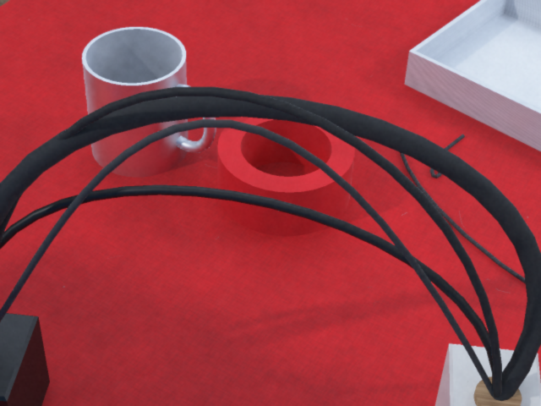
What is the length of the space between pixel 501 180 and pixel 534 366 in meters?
0.29

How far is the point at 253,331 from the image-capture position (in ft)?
2.56

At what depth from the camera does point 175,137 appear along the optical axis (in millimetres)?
900

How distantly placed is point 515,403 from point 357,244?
0.25 meters

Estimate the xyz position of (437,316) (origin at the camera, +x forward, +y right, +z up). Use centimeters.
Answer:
(79.9, 12.7, -8.7)

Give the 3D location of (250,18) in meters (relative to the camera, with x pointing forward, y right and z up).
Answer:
(1.104, -0.021, 0.195)

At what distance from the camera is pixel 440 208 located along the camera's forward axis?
0.89 m

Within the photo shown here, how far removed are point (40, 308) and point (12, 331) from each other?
0.11 m

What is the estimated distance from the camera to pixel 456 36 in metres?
1.05

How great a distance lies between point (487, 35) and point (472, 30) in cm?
2.0

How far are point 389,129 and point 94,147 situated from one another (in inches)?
15.61

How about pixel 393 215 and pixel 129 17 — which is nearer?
pixel 393 215

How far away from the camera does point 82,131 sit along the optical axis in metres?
0.58

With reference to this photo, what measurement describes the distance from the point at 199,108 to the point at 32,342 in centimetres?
21.5

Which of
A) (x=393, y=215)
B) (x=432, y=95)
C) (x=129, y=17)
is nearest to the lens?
(x=393, y=215)

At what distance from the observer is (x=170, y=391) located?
0.74m

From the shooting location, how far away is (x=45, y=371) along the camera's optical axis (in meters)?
0.72

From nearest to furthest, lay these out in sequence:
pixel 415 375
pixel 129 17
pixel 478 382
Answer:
1. pixel 478 382
2. pixel 415 375
3. pixel 129 17

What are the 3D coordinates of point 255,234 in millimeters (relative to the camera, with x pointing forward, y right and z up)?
(860, -12, -26)

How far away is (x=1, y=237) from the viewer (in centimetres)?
62.8

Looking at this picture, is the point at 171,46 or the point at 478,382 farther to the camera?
the point at 171,46

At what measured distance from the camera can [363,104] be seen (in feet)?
3.27
